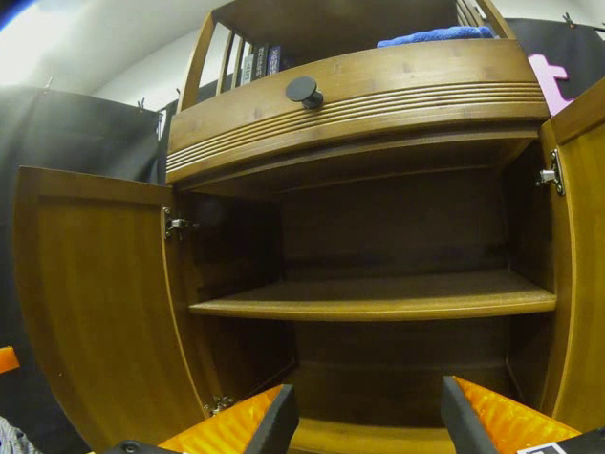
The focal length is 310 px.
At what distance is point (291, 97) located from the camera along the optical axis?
36.8 cm

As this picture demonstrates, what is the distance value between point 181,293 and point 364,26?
33.59 inches

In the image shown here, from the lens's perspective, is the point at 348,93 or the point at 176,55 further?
the point at 176,55

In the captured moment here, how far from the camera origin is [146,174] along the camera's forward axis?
4.036 feet

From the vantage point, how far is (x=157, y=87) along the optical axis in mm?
1362

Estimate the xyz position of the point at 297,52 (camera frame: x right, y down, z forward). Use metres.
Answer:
(-0.043, -0.599, 0.781)

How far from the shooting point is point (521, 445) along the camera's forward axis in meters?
0.05

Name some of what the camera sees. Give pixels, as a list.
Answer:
- shoe cabinet (366,190)

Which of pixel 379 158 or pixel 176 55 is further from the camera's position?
pixel 176 55

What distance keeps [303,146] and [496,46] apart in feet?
1.05

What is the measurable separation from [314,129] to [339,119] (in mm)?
37

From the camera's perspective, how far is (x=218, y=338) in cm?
51.2

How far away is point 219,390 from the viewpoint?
1.546ft

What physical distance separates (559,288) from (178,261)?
53.7 centimetres

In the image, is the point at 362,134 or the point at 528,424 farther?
the point at 362,134

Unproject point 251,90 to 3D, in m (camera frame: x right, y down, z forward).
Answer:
(-0.093, -0.258, 0.458)

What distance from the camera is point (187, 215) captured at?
1.686ft

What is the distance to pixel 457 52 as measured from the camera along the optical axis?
308mm
